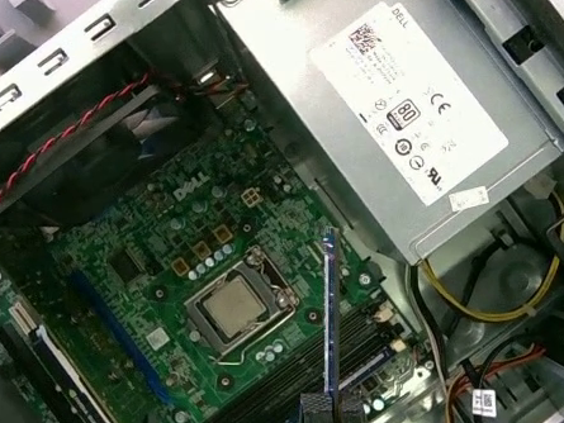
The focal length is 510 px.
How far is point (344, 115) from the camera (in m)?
0.20
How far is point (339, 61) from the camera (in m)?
0.20
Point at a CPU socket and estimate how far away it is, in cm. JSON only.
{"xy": [250, 298], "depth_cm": 33.8}
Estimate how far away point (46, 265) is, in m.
0.31
